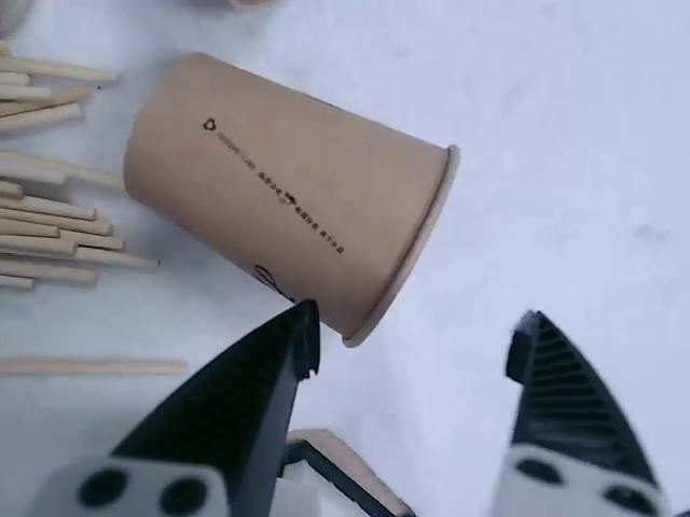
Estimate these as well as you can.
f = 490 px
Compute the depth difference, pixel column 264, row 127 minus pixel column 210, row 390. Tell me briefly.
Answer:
About 1.6 in.
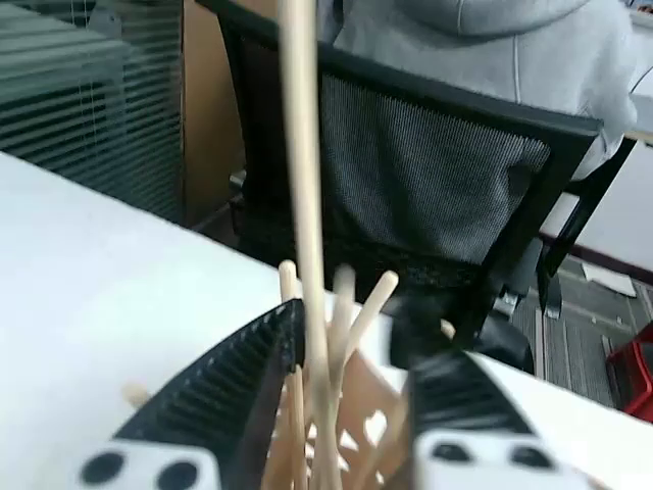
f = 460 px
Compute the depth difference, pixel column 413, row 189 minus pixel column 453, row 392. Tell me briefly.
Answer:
About 18.1 in.
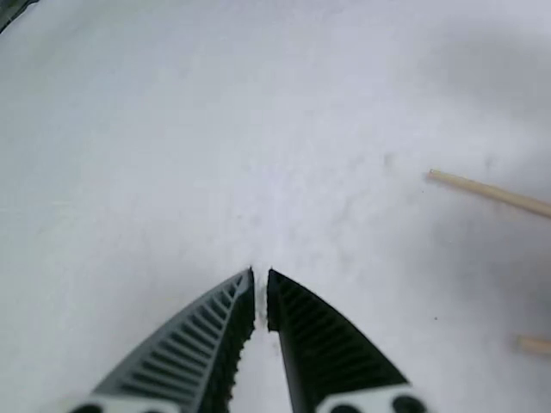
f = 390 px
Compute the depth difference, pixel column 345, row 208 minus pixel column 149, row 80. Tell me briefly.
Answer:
About -3.0 in.
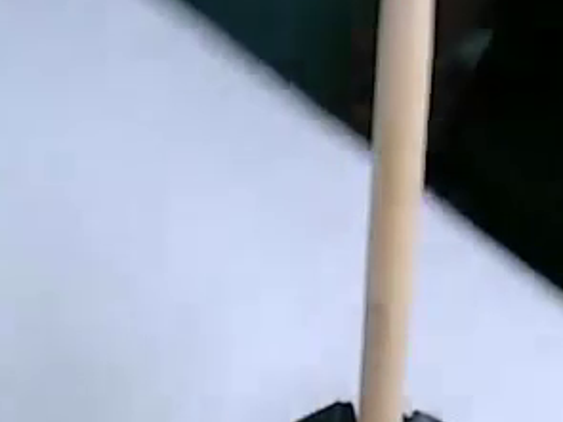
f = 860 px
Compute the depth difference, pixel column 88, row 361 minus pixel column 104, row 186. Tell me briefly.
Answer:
About -3.1 in.
